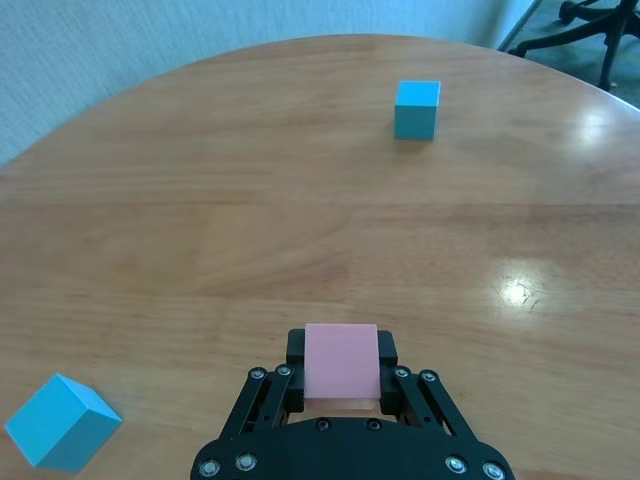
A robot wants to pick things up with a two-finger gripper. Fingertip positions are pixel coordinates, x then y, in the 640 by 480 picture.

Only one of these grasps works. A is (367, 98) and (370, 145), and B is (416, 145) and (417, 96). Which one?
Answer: B

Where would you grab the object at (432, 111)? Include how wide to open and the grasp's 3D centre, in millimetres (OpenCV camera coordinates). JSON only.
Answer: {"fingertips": [[382, 118], [451, 120]], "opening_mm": 51, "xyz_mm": [77, -96, 301]}

